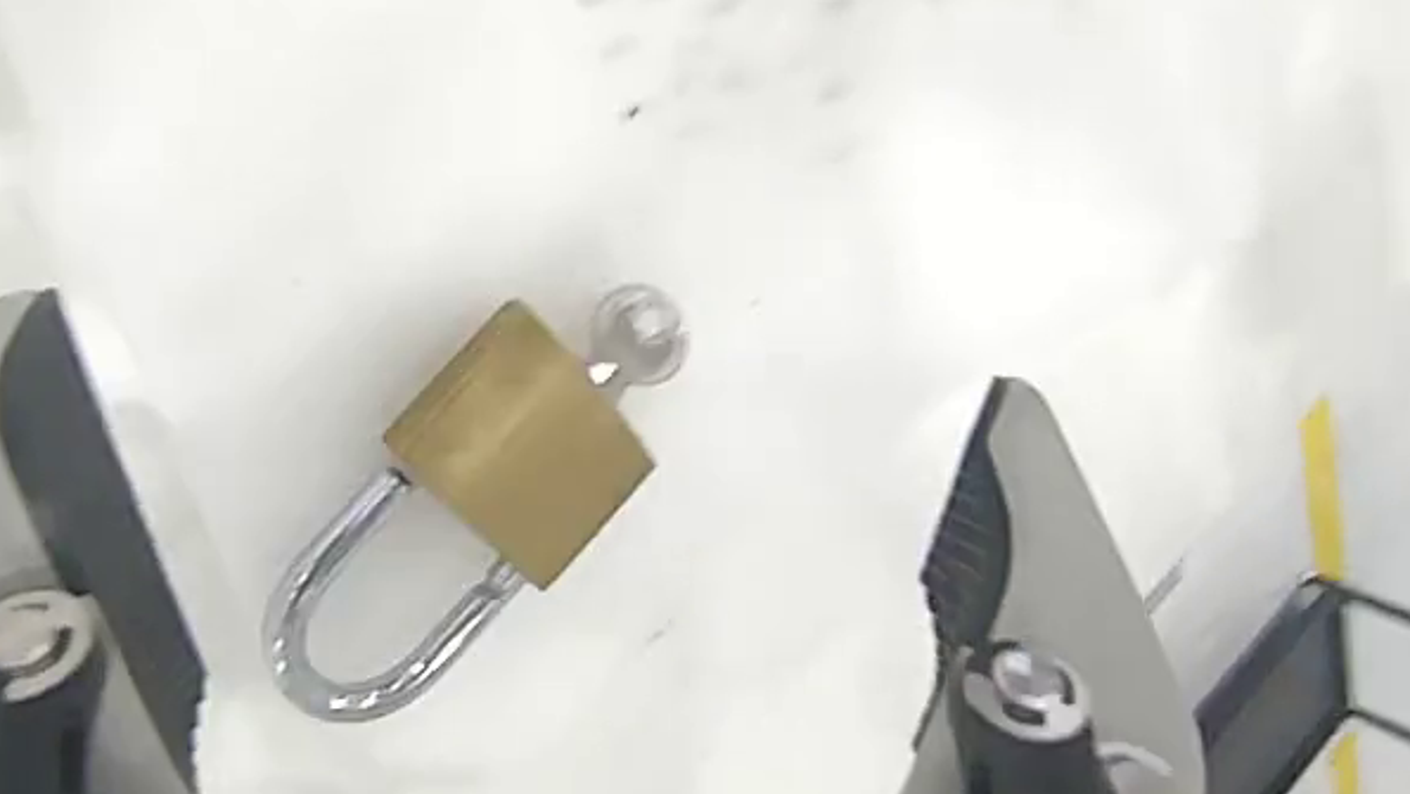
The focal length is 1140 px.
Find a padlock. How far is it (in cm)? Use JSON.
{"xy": [513, 439], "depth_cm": 18.4}
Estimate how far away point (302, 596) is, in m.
0.200
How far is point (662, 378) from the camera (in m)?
0.210
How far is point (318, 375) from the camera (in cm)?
18.9
